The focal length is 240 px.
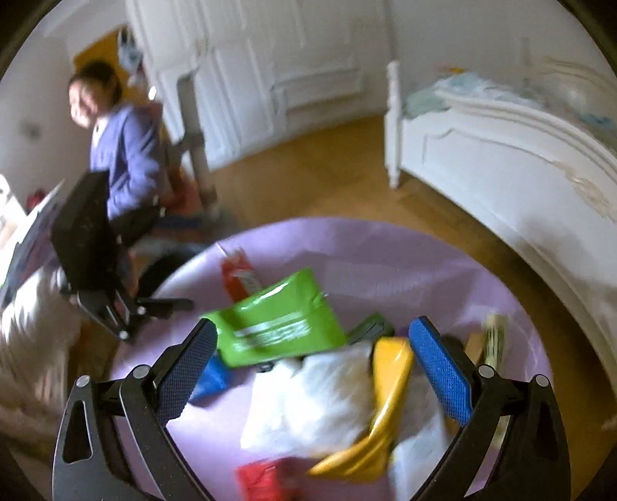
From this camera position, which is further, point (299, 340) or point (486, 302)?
point (486, 302)

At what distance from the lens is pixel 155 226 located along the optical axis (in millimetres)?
250

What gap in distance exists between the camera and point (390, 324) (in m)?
0.22

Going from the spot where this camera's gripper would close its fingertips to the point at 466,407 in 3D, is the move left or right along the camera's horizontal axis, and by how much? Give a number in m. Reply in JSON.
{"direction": "right", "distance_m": 0.050}

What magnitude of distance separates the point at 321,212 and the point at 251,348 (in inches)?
44.03

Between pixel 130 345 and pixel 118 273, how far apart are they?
155 millimetres

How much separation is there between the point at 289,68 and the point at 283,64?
0.225 feet

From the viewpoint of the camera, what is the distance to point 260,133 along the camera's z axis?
185.9 cm

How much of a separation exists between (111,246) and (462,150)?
1.10 m

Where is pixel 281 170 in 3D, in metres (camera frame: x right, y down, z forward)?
(-0.207, -0.641, 1.668)

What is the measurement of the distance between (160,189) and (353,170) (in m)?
1.18

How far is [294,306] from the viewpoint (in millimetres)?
178

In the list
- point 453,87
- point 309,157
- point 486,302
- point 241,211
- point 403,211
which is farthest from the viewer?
point 309,157

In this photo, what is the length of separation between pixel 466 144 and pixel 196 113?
3.665 feet

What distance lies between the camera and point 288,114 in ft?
6.02

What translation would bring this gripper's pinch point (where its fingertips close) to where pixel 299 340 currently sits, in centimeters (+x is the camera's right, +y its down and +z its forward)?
(-0.9, 2.9, 5.3)

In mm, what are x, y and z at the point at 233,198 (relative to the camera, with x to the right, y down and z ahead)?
(-519, -402, 1545)

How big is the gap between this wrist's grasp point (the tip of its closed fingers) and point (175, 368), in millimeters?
77

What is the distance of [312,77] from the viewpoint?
165.6 centimetres

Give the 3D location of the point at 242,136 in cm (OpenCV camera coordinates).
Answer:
(-57.2, -104.0, 180.9)

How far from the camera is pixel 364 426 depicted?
5.50 inches

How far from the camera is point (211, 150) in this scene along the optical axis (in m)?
1.78

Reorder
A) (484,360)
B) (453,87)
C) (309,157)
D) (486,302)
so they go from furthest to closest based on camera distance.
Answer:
(309,157) → (453,87) → (486,302) → (484,360)

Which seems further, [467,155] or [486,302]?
[467,155]

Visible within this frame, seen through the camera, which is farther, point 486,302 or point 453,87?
point 453,87

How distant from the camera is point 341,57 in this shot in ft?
5.24

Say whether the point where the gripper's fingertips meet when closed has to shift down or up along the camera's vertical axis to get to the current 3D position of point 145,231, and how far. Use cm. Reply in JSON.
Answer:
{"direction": "up", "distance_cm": 6.9}
